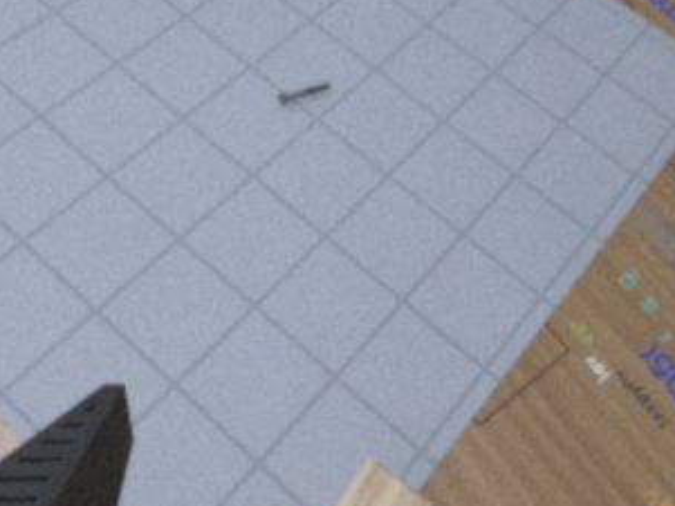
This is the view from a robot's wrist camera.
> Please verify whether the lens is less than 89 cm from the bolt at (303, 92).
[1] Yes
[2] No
1
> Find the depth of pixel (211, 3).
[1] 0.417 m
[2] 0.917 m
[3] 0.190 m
1
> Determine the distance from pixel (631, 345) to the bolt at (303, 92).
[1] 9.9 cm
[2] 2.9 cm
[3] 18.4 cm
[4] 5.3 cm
3
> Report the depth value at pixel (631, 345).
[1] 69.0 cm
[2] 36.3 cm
2
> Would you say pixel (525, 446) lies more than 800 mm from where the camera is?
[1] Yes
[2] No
2
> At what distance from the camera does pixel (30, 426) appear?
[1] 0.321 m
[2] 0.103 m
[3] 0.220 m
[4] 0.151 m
1
